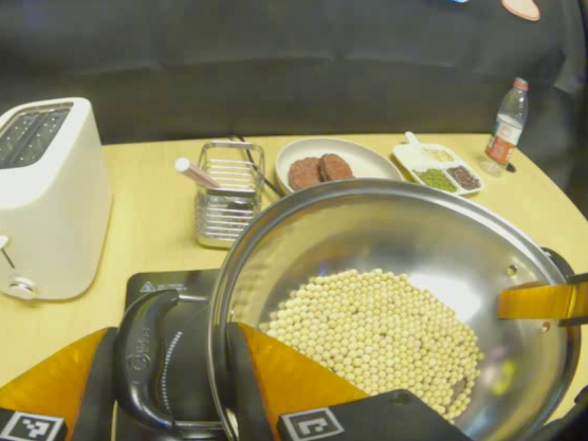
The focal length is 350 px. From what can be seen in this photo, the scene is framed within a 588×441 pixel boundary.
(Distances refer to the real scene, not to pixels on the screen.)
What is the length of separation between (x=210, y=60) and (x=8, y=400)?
561mm

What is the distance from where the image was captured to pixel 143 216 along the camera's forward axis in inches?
16.76

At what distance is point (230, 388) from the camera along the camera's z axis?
4.40 inches

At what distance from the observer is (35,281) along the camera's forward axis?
25.0 cm

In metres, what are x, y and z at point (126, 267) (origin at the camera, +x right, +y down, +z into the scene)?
(-0.190, 0.067, 0.357)

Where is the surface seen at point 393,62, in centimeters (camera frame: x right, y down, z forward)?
(22.8, -33.2, 59.4)

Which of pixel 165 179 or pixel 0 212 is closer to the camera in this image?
pixel 0 212

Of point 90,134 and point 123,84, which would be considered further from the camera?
point 123,84

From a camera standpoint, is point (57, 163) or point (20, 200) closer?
point (20, 200)

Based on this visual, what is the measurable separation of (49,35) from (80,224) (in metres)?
0.365

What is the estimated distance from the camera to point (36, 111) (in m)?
0.293

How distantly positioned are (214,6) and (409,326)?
536mm

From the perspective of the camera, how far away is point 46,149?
0.241m

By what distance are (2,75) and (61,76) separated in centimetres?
10.7

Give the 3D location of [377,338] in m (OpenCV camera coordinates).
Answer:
(0.066, 0.095, 0.228)

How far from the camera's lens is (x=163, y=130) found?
0.548 m

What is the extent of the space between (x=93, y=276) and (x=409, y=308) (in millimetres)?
311

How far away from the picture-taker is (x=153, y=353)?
0.119 meters

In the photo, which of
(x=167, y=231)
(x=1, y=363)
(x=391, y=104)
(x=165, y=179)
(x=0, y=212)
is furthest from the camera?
(x=391, y=104)

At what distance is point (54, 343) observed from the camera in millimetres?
256

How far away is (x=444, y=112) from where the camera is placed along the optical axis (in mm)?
715

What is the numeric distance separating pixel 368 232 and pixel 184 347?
170 millimetres

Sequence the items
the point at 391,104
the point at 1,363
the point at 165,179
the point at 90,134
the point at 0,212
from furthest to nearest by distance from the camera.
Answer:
1. the point at 391,104
2. the point at 165,179
3. the point at 90,134
4. the point at 1,363
5. the point at 0,212
